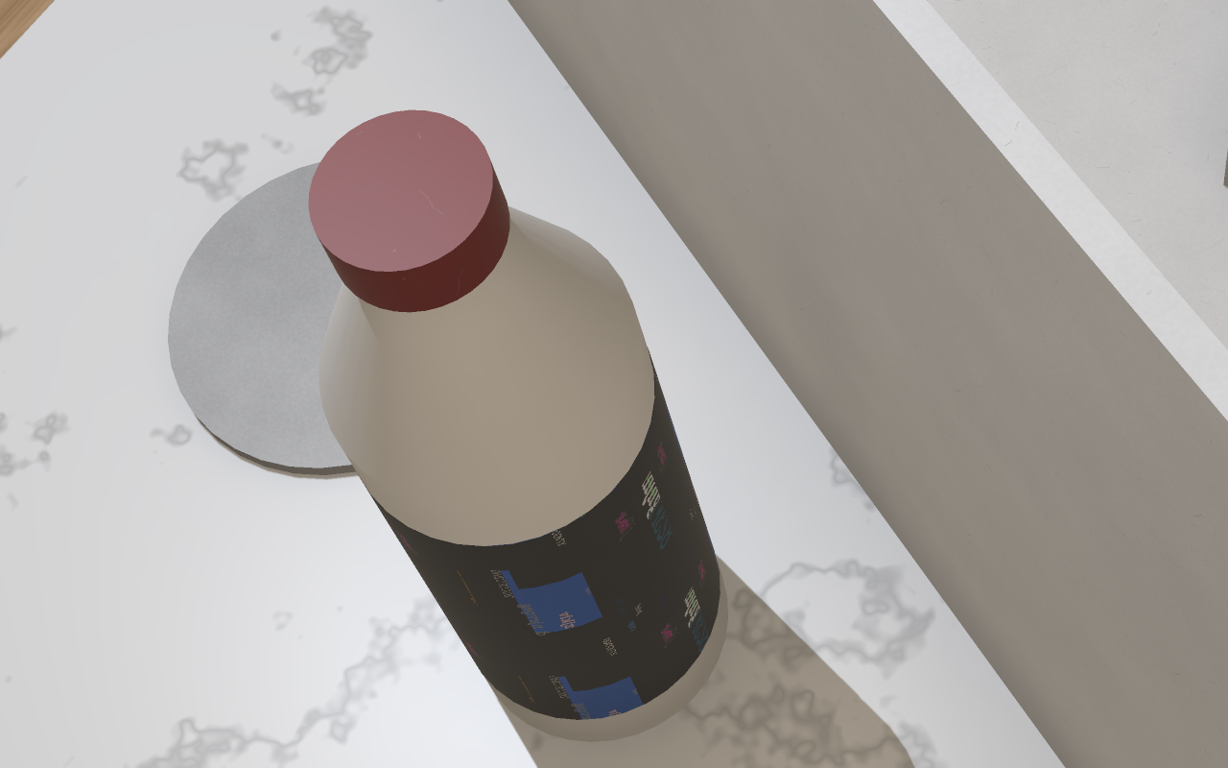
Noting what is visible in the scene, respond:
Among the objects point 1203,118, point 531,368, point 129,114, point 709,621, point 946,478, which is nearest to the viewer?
point 531,368

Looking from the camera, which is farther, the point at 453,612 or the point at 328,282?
the point at 328,282

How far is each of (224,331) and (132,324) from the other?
2.7cm

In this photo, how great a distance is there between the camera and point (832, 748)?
501mm

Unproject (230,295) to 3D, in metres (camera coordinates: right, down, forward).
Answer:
(-0.096, -0.022, 0.577)

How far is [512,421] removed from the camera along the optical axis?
39.0 centimetres

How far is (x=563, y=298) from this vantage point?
391 mm

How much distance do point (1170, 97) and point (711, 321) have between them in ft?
0.407

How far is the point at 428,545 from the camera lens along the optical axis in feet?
1.390

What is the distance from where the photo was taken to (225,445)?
22.11 inches

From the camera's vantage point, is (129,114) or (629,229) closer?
(629,229)

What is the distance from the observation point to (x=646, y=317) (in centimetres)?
55.9

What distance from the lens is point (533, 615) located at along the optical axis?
1.460ft

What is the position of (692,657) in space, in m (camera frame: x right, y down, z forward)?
(0.017, 0.059, 0.497)

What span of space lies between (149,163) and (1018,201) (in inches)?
13.58

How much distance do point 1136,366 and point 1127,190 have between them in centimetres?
25.5

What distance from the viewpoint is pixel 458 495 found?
1.307 feet

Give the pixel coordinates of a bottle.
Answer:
[513,433]
